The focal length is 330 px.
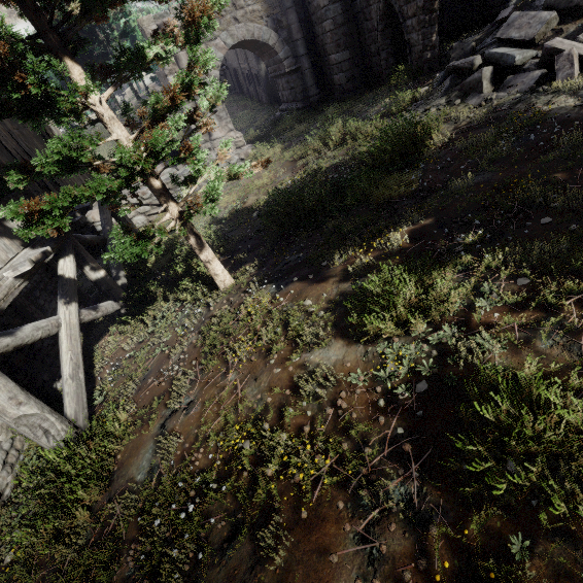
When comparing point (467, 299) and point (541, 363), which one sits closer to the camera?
point (541, 363)

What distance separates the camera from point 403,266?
433 cm

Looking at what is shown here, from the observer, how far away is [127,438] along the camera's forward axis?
534 centimetres

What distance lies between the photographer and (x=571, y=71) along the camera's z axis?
20.1 ft

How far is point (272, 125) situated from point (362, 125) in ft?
36.4

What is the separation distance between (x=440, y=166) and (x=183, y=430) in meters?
6.56

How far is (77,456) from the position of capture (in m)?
5.00

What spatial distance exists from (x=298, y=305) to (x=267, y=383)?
1.44 m

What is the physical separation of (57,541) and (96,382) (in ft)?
12.9

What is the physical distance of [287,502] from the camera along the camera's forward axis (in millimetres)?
3351

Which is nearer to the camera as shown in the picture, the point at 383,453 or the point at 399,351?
the point at 383,453

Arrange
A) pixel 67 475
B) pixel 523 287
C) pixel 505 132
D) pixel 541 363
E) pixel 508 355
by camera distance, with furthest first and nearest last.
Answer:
pixel 505 132
pixel 67 475
pixel 523 287
pixel 508 355
pixel 541 363

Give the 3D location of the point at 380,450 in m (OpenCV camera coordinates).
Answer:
(0.88, 1.56, 3.22)

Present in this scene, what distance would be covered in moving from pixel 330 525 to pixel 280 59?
19.1 metres

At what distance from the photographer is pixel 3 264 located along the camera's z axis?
19.2 feet

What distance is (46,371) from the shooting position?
8570 millimetres

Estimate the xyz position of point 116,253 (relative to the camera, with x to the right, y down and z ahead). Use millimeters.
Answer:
(-2953, -639, 5688)

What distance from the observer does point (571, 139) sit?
503cm

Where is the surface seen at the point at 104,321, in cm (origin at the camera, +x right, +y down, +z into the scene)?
(-569, 93, 1027)

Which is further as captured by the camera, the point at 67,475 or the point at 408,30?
the point at 408,30

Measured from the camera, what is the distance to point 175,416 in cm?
510

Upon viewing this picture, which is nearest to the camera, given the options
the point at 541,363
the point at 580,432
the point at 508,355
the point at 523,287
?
the point at 580,432

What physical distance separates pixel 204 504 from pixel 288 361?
75.6 inches
